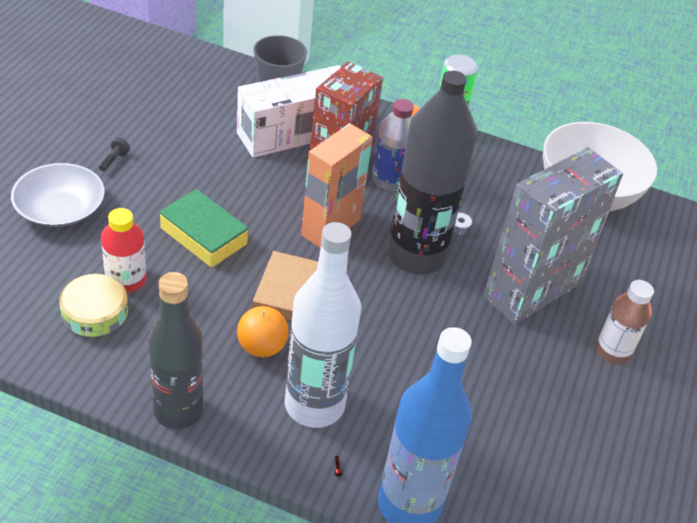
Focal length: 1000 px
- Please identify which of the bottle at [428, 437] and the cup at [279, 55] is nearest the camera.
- The bottle is the nearer one.
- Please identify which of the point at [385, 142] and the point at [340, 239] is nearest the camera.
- The point at [340, 239] is the nearer one.
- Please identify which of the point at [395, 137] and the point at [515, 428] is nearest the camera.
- The point at [515, 428] is the nearer one.
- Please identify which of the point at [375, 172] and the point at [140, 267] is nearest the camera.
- The point at [140, 267] is the nearer one.
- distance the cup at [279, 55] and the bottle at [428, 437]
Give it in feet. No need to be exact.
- ~3 feet
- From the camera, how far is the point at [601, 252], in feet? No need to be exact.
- Its depth is about 5 feet.
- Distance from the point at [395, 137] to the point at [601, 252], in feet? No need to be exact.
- Estimated: 1 foot.
